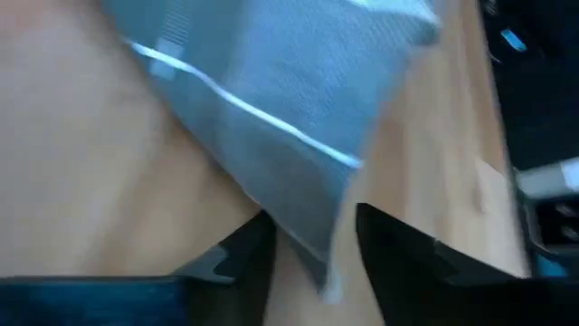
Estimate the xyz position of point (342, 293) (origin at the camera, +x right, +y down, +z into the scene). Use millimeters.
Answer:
(20, 51, 117)

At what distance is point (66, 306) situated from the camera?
0.034 metres

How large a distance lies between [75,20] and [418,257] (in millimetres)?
120

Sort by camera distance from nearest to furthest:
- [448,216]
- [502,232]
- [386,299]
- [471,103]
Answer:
1. [386,299]
2. [448,216]
3. [502,232]
4. [471,103]

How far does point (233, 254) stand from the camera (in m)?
0.065

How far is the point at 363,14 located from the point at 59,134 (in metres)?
0.087

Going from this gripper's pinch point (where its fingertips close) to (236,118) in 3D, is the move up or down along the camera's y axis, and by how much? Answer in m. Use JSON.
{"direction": "up", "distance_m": 0.033}

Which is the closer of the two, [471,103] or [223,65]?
[223,65]

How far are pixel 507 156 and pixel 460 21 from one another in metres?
0.157

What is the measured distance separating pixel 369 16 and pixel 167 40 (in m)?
0.061

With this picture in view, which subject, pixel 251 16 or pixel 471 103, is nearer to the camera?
pixel 251 16

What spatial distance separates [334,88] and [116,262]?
76 millimetres

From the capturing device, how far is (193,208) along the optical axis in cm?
9.4

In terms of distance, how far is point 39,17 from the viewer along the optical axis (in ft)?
0.282

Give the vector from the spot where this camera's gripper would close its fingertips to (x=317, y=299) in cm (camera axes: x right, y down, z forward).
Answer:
(0.0, 3.1, 0.0)

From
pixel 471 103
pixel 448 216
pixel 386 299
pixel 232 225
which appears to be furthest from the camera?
pixel 471 103

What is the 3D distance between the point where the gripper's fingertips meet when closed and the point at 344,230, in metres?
0.024

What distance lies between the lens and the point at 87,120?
0.275 ft

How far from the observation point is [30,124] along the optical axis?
7.7 cm

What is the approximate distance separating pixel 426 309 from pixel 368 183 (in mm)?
90

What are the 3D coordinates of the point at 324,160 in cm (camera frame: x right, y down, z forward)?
(0.9, -0.1, 8.4)

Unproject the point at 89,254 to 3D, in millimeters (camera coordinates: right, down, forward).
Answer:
(-53, 23, 76)

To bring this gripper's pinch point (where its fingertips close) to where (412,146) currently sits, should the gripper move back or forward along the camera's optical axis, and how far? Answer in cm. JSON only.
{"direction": "forward", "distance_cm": 7.2}

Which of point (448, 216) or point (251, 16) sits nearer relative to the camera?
point (251, 16)

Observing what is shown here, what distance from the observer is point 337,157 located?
3.26 inches

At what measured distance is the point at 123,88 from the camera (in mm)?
92

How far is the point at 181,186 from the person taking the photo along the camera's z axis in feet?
0.307
